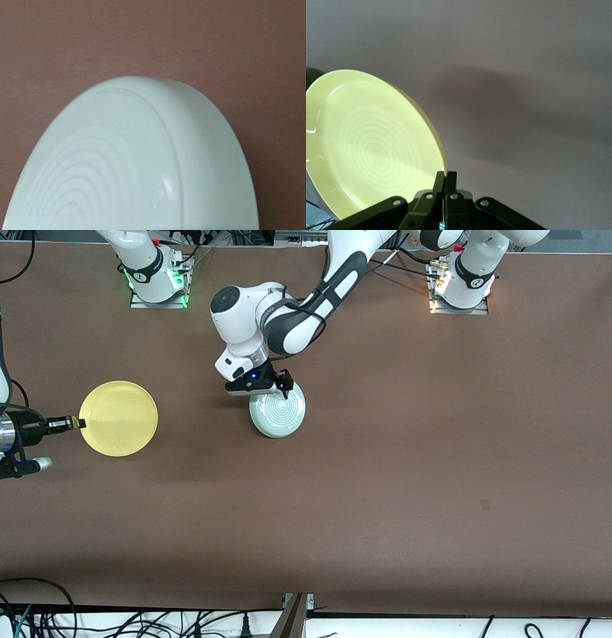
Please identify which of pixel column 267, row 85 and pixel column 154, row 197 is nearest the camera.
Pixel column 154, row 197
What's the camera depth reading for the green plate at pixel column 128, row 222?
124 mm
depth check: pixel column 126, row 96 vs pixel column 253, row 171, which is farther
Pixel column 253, row 171
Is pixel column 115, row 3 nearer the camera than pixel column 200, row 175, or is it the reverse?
Pixel column 200, row 175
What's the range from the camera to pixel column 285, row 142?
218 mm
